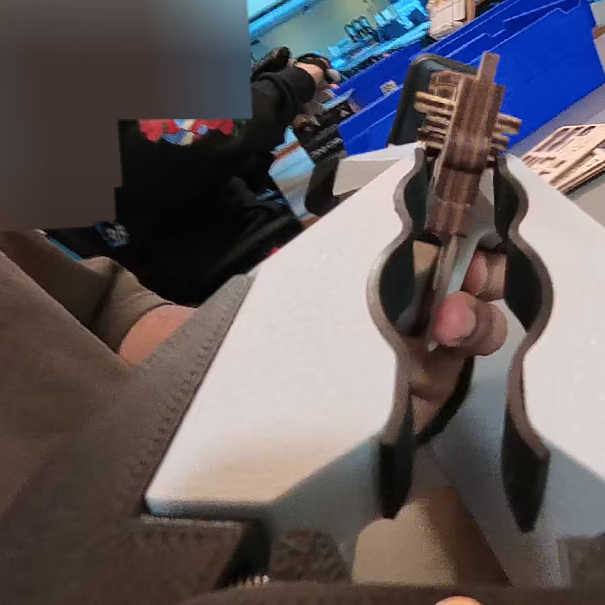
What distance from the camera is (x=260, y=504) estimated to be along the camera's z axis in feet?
0.231

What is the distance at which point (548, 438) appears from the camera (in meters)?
0.069

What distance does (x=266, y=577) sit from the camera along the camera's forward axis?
0.071m

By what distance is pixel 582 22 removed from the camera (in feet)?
1.900

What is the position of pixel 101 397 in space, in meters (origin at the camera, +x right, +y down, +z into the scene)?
(-0.085, 0.039, 0.321)

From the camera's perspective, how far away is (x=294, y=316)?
0.091 m

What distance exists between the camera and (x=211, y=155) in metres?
1.121

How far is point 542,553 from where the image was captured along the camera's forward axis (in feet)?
0.697

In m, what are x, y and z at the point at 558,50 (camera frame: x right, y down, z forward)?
(0.270, -0.270, 0.588)

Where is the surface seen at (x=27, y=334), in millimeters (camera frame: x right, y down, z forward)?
(-116, 10, 322)

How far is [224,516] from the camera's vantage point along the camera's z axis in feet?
0.232

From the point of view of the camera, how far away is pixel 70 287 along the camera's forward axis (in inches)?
16.55
